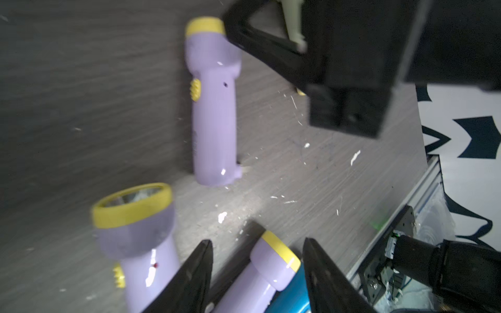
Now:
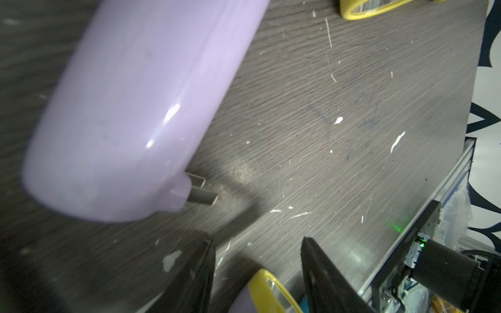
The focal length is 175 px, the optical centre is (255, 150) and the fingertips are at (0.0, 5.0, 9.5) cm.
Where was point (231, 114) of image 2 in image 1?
[247, 144]
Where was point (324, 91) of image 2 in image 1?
[295, 130]
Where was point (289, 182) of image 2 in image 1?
[280, 180]
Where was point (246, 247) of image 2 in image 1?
[258, 217]
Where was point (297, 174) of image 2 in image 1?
[285, 176]
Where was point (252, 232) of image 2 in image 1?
[261, 208]
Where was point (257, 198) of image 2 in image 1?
[262, 188]
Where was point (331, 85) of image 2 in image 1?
[299, 127]
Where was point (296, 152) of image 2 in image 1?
[282, 163]
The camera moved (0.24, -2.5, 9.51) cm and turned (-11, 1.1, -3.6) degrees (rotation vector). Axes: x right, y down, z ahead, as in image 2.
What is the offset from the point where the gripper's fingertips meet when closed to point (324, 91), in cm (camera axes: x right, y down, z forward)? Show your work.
Match in image 1: (295, 130)
Lens distortion: small
Without the rotation = (295, 130) rotated by (11, -1.1, 3.6) degrees = (295, 98)
Disparity in x = 295 - 324 = -29 px
Pixels from centre = 295 - 255 = 40 px
Depth = (focal length * move right - pixels from centre * move ahead) / disparity = (175 * 0.24 - 40 * 9.51) / (-29) = (42 - 380.4) / (-29) = -338.4 / (-29) = 11.7 cm
Right of the camera ~ 4.6 cm
Down from the camera ~ -3.7 cm
From the fingertips = (right, down, depth) - fingertips = (4.6, -3.7, 11.7) - (0.0, 5.0, 9.5) = (4.6, -8.7, 2.2) cm
Between the fingers? no
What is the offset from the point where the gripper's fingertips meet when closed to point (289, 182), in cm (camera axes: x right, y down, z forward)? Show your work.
Match in image 1: (280, 180)
Lens distortion: small
Without the rotation = (280, 180) rotated by (11, -1.1, 3.6) degrees = (275, 147)
Disparity in y = 147 - 182 = -35 px
Pixels from centre = 147 - 150 = -3 px
Depth = (focal length * move down - pixels from centre * move ahead) / disparity = (175 * (-2.5) - (-3) * 9.51) / (-35) = (-437.5 - (-28.53)) / (-35) = -408.97 / (-35) = 11.7 cm
Right of the camera = (x - centre x) * depth / focal length = (289 - 255) * 11.7 / 175 = 2.3 cm
Down from the camera = (y - centre y) * depth / focal length = (182 - 150) * 11.7 / 175 = 2.1 cm
From the fingertips = (right, down, depth) - fingertips = (2.3, 2.1, 11.7) - (0.0, 5.0, 9.5) = (2.3, -2.9, 2.2) cm
Between the fingers? no
